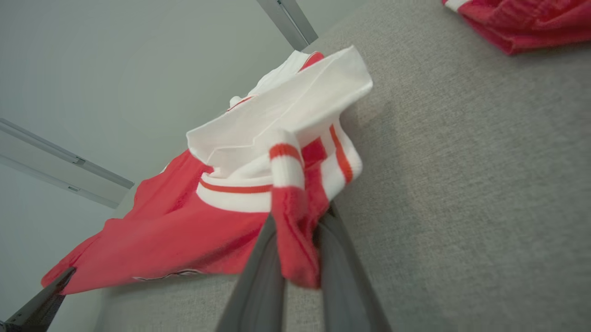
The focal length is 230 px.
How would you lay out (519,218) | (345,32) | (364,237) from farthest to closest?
1. (345,32)
2. (364,237)
3. (519,218)

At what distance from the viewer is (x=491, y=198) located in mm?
98

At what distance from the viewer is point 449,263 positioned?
0.096 metres

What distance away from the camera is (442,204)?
0.108 metres

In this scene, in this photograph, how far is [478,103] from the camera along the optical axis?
12.0 centimetres

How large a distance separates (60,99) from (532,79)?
97.0 centimetres

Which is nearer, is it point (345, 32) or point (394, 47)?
point (394, 47)

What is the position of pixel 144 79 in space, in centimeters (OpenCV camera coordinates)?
(-41.5, -23.5, 61.4)

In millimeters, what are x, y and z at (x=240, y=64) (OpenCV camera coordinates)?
(-148, -270, 607)

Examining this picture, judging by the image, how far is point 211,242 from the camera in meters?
0.160

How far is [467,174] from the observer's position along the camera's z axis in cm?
10.8

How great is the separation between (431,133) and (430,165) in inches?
0.82

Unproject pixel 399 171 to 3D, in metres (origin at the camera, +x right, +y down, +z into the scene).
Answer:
(0.059, 0.004, 0.128)

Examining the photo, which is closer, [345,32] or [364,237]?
[364,237]

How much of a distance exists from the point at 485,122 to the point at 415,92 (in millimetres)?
47

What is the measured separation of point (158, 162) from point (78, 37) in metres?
0.448

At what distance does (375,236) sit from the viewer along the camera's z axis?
0.119m

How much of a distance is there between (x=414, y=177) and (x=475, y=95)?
58 millimetres

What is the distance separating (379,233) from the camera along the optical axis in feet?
0.391

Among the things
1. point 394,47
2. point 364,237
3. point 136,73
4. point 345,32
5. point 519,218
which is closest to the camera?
point 519,218

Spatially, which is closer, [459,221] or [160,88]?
[459,221]

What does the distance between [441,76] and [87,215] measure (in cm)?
111.3

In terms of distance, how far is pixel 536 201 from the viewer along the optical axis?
3.48 inches
